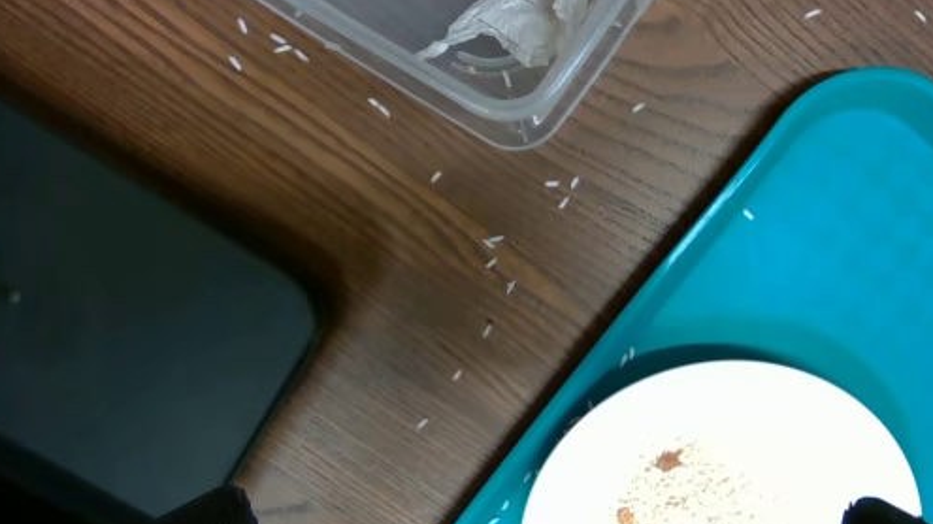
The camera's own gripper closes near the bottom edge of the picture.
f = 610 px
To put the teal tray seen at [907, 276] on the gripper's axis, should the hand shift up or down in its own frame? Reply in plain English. Move the gripper down.
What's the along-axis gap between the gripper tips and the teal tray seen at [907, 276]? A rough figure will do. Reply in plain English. 19 centimeters more.
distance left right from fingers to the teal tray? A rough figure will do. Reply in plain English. For the teal tray: 16 centimeters to the right.
